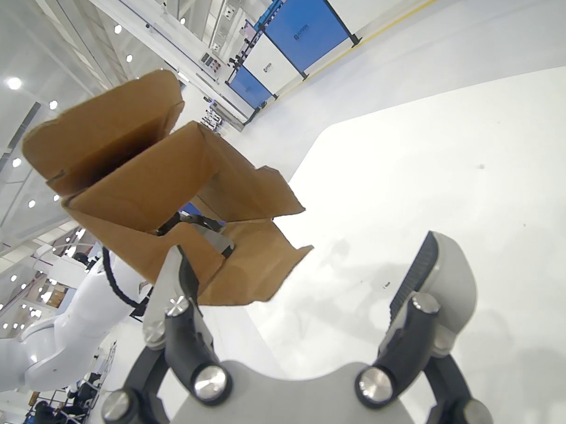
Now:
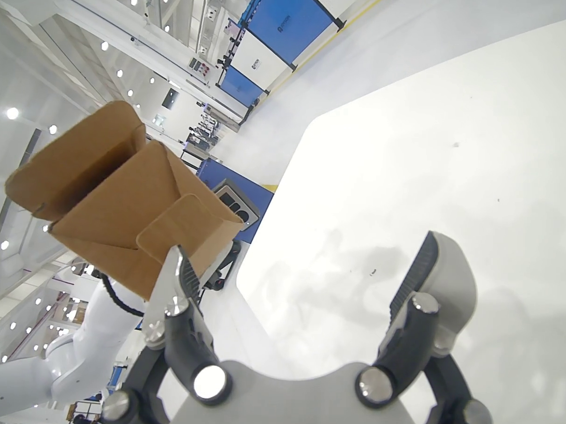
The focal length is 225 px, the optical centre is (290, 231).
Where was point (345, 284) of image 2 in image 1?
[350, 296]
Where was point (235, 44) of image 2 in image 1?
[249, 45]
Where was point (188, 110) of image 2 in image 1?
[193, 104]
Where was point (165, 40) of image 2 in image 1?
[180, 31]
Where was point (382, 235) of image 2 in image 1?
[393, 250]
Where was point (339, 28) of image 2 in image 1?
[354, 44]
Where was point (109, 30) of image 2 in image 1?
[125, 13]
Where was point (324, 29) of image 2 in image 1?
[339, 43]
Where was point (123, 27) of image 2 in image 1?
[140, 13]
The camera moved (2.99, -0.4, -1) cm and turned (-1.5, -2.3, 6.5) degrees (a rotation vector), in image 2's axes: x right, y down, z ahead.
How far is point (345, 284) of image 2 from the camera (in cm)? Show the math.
Match in image 1: (350, 296)
Lens distortion: small
With the camera's turn undone = (350, 296) rotated by (1.5, 2.3, -6.5) degrees = (366, 283)
Shift in x = 366 - 345 = 21 px
Pixels from centre = 366 - 290 = 76 px
Depth = (focal length * move right - pixels from centre * move ahead) / shift = (225 * 2.99 - 76 * (-1)) / 21 = (672.75 - (-76)) / 21 = 748.75 / 21 = 35.7 cm
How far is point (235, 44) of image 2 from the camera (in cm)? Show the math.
Match in image 1: (249, 45)
Lens distortion: too large to triangulate
Estimated depth ≈ 388.6 cm
